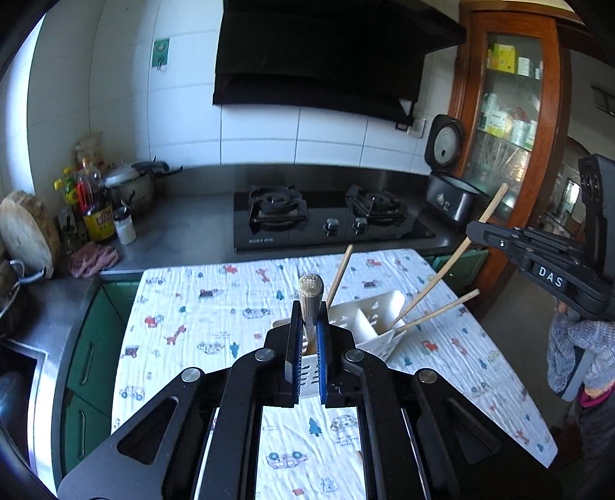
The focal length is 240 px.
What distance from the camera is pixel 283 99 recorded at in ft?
2.62

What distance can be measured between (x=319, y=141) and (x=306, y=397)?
99.0 cm

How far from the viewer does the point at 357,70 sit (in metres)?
0.76

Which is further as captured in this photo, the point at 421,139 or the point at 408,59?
the point at 421,139

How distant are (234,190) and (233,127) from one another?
0.28 m

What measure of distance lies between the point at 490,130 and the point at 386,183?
692 millimetres

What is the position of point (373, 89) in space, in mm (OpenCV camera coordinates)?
(270, -678, 825)

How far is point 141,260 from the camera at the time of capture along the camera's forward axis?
0.55 meters

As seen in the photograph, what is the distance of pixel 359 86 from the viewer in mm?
807

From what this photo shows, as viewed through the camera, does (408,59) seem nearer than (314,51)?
No

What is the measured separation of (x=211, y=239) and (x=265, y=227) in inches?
7.23

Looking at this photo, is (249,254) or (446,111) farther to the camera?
(446,111)

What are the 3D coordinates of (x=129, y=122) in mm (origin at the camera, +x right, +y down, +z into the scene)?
(-769, -537, 678)

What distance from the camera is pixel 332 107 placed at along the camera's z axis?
86.7 centimetres

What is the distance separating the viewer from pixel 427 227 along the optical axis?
36.02 inches

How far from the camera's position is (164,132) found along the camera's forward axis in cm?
77.1

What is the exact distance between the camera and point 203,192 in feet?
3.13
